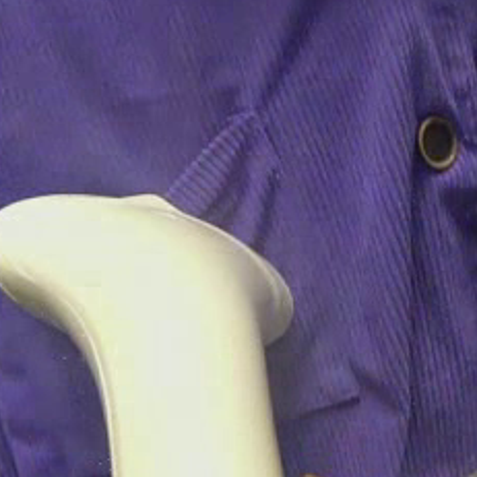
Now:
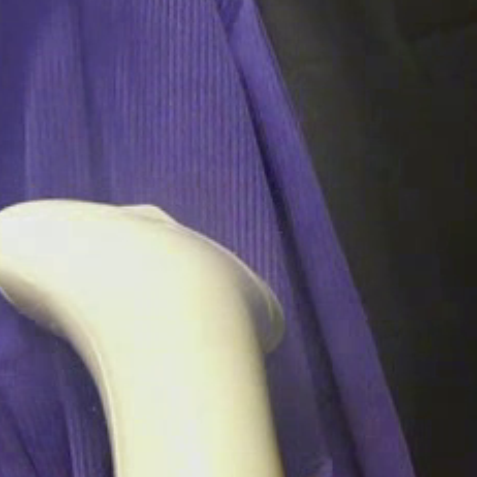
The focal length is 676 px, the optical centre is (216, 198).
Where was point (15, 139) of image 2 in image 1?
out of view
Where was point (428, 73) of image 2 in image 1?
out of view
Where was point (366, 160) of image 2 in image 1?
out of view
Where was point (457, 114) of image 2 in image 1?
out of view
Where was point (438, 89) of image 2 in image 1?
out of view
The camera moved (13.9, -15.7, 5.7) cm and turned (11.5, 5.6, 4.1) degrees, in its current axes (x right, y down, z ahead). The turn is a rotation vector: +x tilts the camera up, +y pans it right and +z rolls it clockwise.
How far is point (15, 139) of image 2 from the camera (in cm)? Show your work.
Same point in image 1: out of view, so can't triangulate
Depth by eye ≈ 24.1 cm
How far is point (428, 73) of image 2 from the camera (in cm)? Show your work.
Same point in image 1: out of view, so can't triangulate
Depth by eye ≈ 75.0 cm
